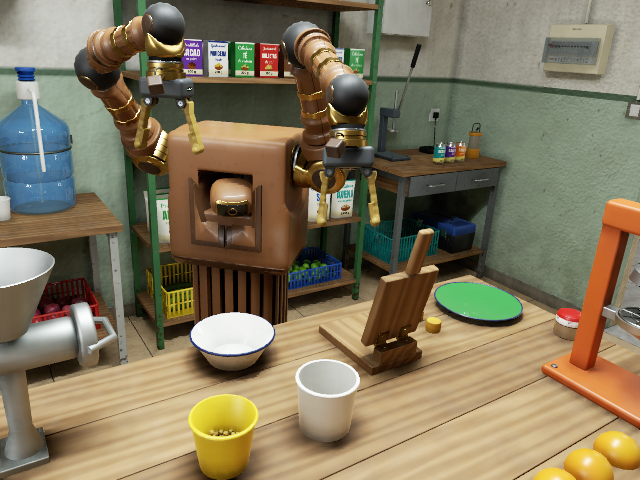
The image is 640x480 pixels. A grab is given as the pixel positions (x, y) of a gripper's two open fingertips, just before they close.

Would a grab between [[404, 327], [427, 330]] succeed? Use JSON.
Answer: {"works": false, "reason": "finger_hits_object"}

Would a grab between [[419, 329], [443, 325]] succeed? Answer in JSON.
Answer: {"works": true}

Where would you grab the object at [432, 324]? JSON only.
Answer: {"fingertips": [[421, 326], [444, 330]]}

